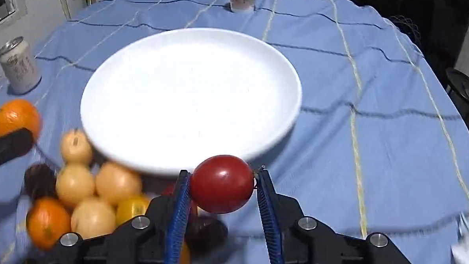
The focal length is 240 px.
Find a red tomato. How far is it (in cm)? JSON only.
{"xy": [222, 182], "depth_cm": 10.9}
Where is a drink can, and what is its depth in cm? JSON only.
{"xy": [18, 63], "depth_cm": 28.8}
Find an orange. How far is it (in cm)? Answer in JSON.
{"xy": [46, 218], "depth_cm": 14.4}
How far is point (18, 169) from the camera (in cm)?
21.3
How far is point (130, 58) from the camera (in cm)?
32.6
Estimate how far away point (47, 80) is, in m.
0.349
